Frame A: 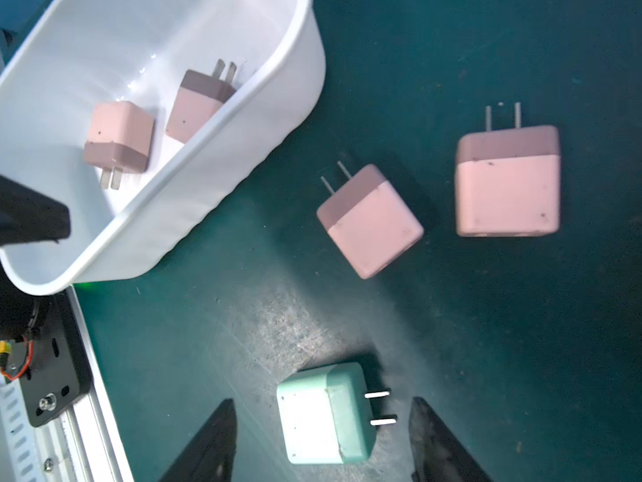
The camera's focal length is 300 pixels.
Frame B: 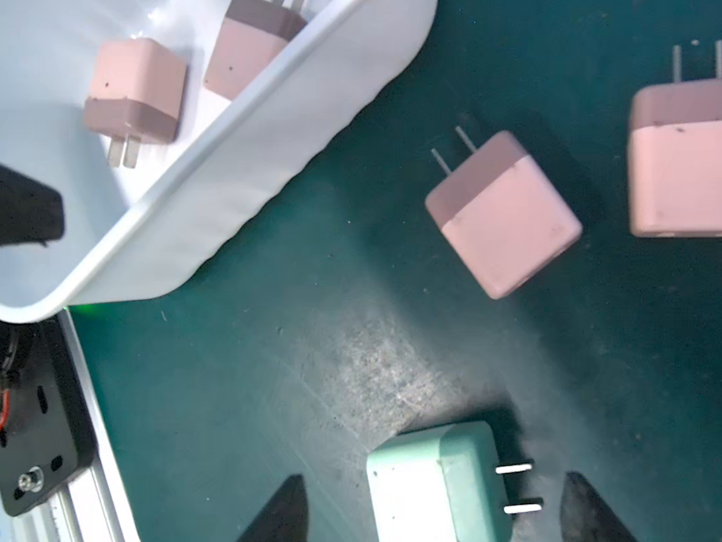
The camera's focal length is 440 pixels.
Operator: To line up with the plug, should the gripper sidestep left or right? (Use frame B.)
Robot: Right.
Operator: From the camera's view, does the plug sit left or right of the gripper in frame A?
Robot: Right.
